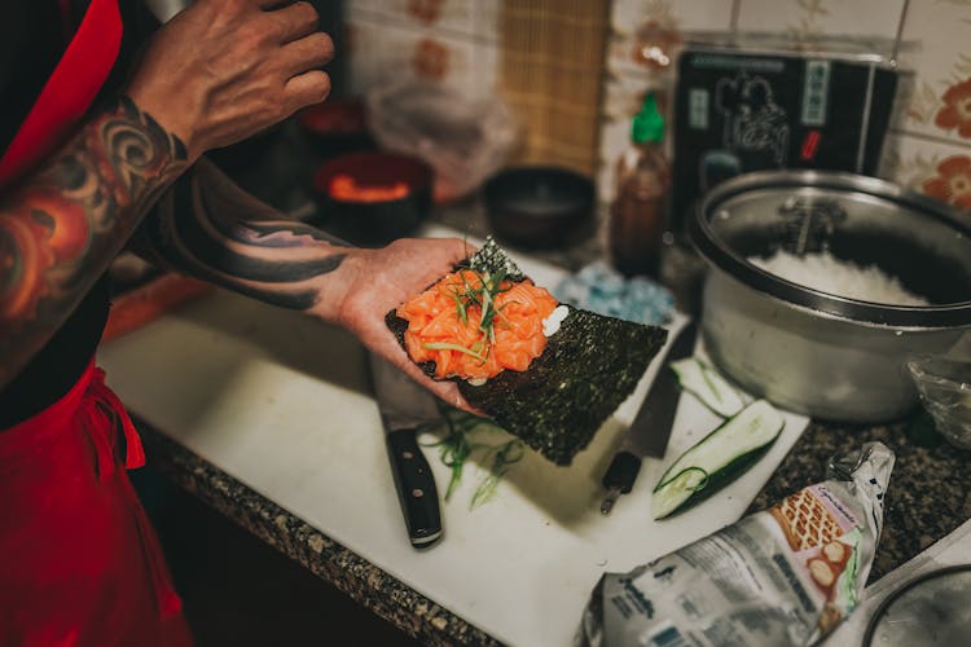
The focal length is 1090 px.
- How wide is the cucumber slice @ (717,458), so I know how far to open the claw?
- Around 4.0 cm
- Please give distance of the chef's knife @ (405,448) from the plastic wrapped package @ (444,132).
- Around 55.3 cm
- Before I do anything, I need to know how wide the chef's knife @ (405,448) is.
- Around 5.0 cm
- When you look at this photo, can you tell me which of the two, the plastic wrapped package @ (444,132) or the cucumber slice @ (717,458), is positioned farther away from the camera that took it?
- The plastic wrapped package
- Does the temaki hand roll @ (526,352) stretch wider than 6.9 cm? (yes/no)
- Yes
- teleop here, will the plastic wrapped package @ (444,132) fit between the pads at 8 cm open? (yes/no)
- No
